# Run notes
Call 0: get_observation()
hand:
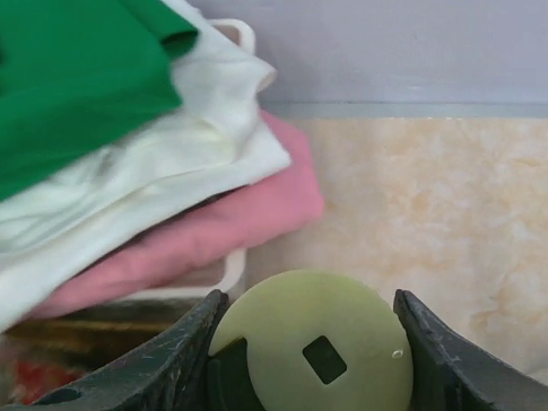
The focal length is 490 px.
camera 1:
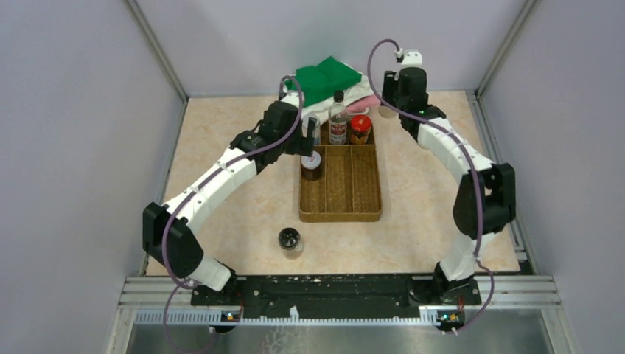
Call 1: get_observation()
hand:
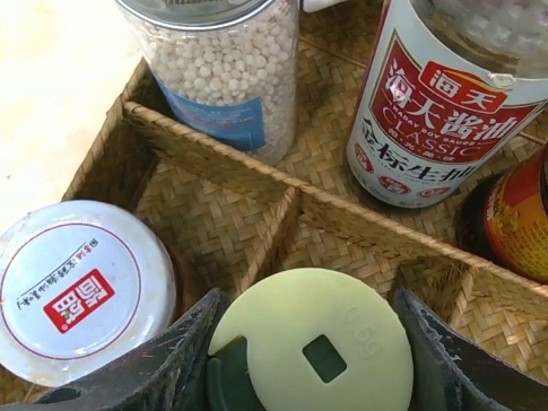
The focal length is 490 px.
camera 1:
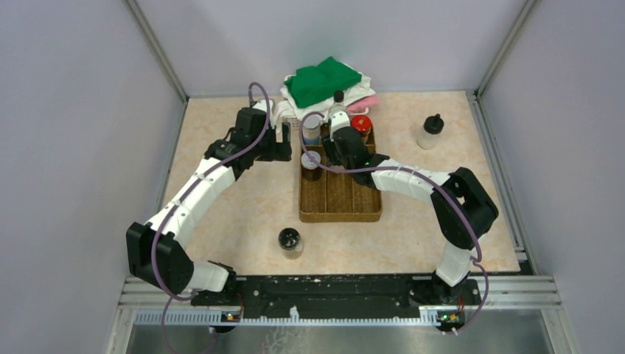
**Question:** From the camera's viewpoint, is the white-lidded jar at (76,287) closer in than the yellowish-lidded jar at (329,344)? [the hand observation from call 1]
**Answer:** no

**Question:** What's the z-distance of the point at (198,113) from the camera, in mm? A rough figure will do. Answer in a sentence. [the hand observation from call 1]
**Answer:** Looking through the camera, the point at (198,113) is about 198 millimetres away.

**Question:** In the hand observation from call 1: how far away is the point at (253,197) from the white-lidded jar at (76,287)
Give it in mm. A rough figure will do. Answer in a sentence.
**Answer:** The vector from the white-lidded jar at (76,287) to the point at (253,197) has a length of 115 millimetres.

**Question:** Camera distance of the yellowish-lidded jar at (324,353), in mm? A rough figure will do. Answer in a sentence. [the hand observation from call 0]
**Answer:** From the lens, the yellowish-lidded jar at (324,353) is about 105 millimetres away.

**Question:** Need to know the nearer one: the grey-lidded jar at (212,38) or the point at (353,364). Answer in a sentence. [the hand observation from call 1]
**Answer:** Between the point at (353,364) and the grey-lidded jar at (212,38), the nearer to the camera turns out to be the point at (353,364).

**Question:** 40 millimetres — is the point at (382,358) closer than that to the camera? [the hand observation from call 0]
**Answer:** no

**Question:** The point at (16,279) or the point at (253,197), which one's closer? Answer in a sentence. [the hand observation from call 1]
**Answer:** Comparing the point at (253,197) with the point at (16,279), the nearer to the camera is the point at (16,279).

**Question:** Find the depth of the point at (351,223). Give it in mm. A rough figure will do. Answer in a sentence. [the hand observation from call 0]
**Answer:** Measured from the camera, the point at (351,223) is 389 millimetres away.

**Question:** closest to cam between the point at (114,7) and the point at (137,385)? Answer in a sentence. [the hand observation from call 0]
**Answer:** Checking the point at (114,7) against the point at (137,385), the one with less depth is the point at (137,385).

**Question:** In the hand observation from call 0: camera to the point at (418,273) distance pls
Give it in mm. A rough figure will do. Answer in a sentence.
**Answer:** The point at (418,273) appears at a camera distance of 365 millimetres.

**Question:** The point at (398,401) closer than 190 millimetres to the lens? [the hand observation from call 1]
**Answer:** yes

